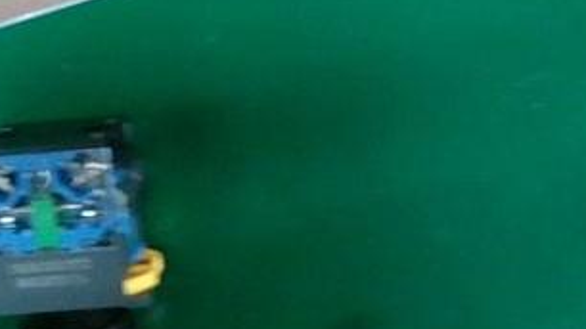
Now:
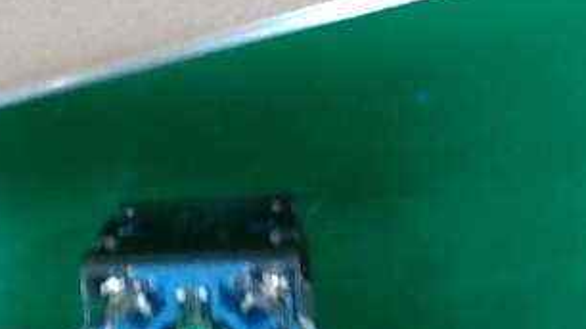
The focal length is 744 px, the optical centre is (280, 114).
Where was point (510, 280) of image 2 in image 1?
[422, 130]
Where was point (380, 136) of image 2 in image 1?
[322, 27]
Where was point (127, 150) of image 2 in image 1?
[138, 44]
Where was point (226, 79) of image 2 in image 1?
out of view
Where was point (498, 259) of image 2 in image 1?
[413, 115]
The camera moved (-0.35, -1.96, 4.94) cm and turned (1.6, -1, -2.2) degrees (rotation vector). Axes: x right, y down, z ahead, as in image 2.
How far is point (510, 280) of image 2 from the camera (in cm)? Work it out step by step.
In image 1: (422, 130)
Lens distortion: small
Corrected for the turn = (422, 130) rotated by (-1.6, 1, 2.2) degrees = (435, 157)
Shift in y = 157 - 280 = -123 px
Pixels from centre = 157 - 114 = 43 px
Depth = (focal length · move down - pixels from centre · move ahead) / shift = (744 · (-1.96) - 43 · 4.94) / (-123) = (-1458.24 - 212.42) / (-123) = -1670.66 / (-123) = 13.6 cm
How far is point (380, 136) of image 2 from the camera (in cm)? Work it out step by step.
In image 1: (322, 27)
Lens distortion: small
Corrected for the turn = (322, 27) rotated by (-1.6, 1, 2.2) degrees = (338, 50)
Shift in y = 50 - 136 = -86 px
Pixels from centre = 50 - 114 = -64 px
Depth = (focal length · move down - pixels from centre · move ahead) / shift = (744 · (-1.96) - (-64) · 4.94) / (-86) = (-1458.24 - (-316.16)) / (-86) = -1142.08 / (-86) = 13.3 cm
